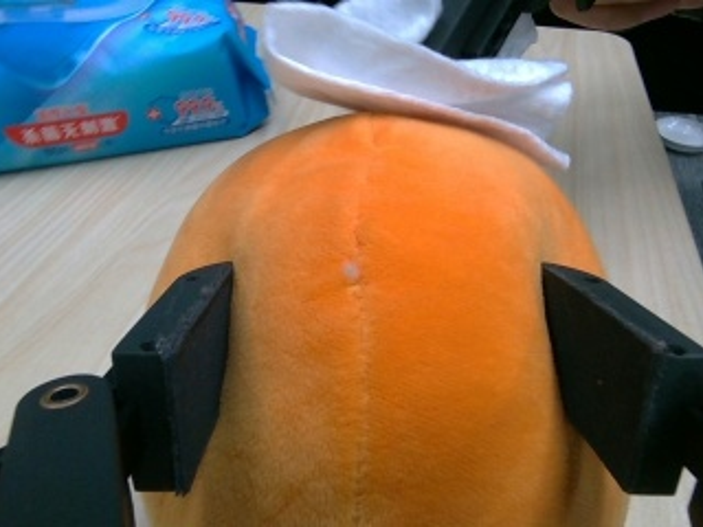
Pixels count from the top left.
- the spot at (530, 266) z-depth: 3.5 inches
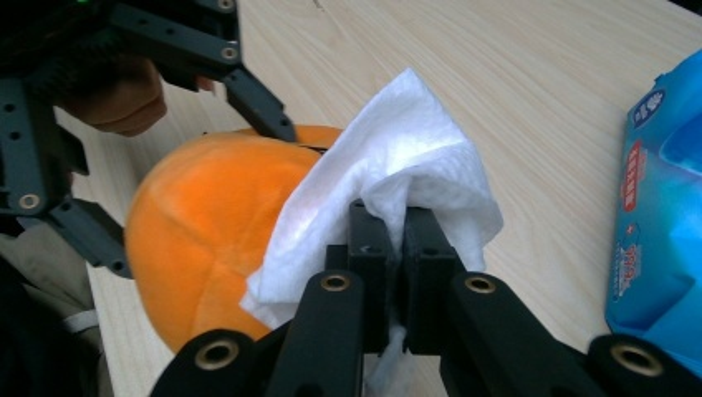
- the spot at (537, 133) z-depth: 11.0 inches
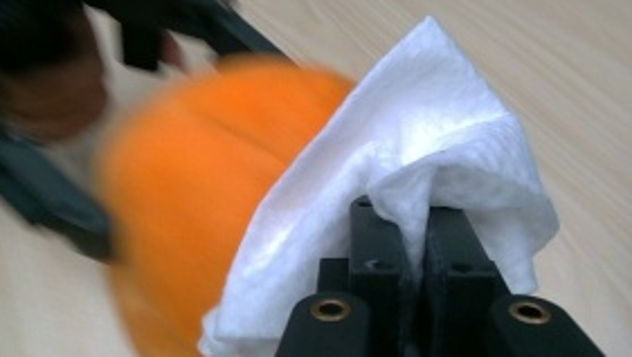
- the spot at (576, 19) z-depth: 13.8 inches
